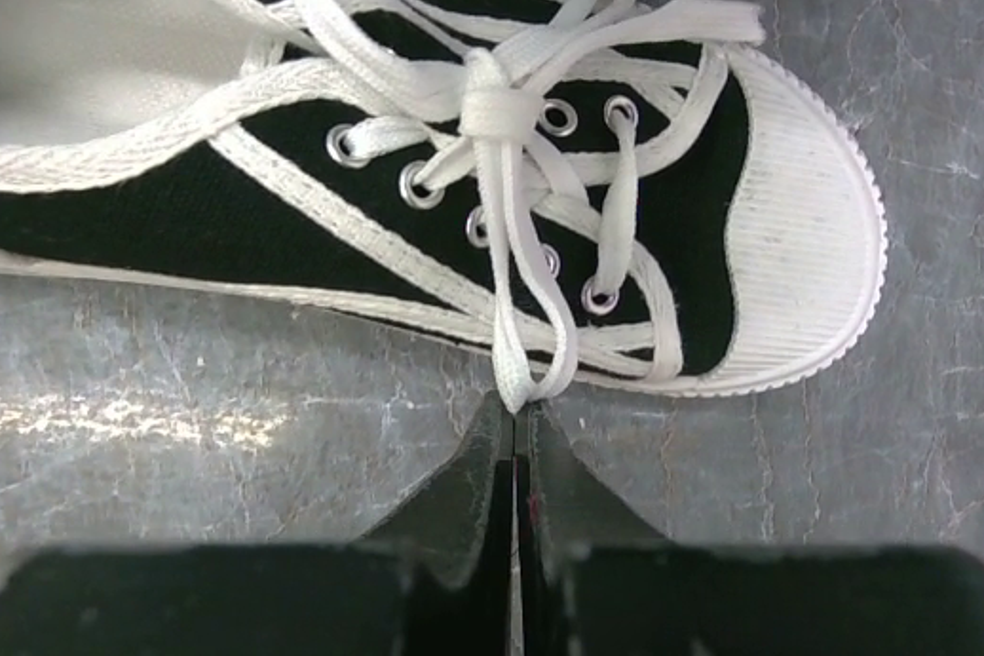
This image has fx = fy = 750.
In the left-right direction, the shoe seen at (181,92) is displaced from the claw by 57 millimetres to the left.
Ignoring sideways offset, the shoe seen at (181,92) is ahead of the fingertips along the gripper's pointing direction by 30 millimetres.
